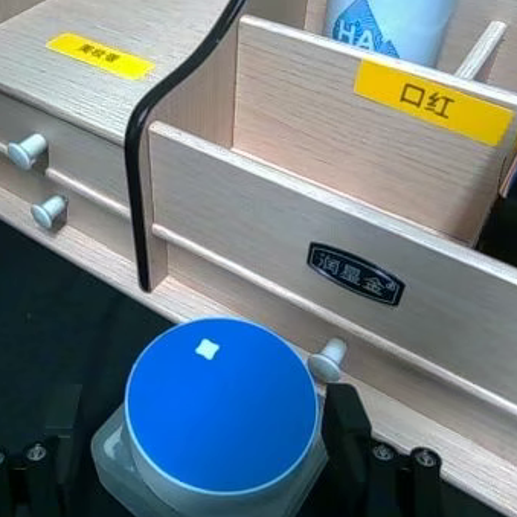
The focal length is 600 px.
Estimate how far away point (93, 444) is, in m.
0.181
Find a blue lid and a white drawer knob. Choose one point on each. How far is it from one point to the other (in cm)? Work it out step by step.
Blue lid: pixel (221, 403), depth ≈ 16.5 cm
White drawer knob: pixel (25, 151), depth ≈ 24.0 cm
Difference in the image plane ≈ 10.6 cm
Depth difference = 24.0 - 16.5 = 7.5 cm
Straight-line distance = sqrt(difference in the image plane^2 + depth difference^2) = sqrt(10.6^2 + 7.5^2) = 13.0 cm
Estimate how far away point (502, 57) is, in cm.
23.0
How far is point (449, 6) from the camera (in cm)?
20.2
